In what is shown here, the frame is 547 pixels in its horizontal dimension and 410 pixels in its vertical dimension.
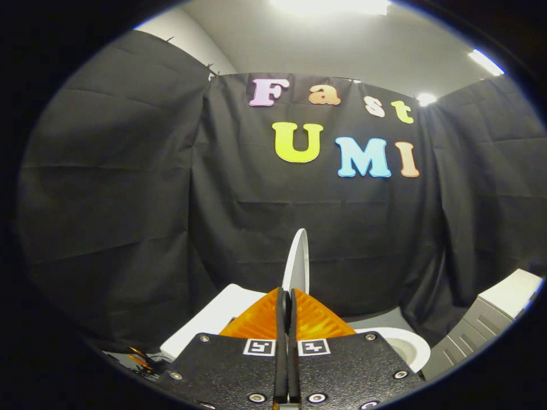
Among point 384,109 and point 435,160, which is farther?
point 384,109

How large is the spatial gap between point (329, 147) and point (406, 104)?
1079mm

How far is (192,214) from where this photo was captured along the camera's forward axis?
41.39 inches

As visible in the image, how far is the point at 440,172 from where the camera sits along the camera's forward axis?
95.7 centimetres

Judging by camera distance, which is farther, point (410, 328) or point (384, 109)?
point (384, 109)

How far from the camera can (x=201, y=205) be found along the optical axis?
1044mm

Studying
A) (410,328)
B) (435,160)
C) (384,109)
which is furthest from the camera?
(384,109)

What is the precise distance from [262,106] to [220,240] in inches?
41.82

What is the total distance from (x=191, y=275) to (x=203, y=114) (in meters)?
1.191

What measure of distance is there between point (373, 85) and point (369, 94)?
8.08 inches

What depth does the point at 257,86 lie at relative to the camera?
1157 mm

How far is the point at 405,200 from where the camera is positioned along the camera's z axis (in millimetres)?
1081

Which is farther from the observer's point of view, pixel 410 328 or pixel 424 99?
pixel 424 99

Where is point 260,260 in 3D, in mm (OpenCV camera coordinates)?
(-86, 383, 1082)

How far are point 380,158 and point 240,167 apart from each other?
3.105 ft

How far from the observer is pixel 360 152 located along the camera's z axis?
1123 millimetres

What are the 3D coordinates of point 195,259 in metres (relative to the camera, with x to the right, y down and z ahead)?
(-0.489, 0.378, 1.034)

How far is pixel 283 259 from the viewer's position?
108.1 cm

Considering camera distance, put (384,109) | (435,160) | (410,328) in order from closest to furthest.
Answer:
(410,328)
(435,160)
(384,109)

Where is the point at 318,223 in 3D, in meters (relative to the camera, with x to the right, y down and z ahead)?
(0.267, 0.127, 1.091)

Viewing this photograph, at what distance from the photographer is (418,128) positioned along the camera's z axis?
1126 millimetres

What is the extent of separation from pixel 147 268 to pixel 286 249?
2.606 feet

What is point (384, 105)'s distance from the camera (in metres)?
1.162
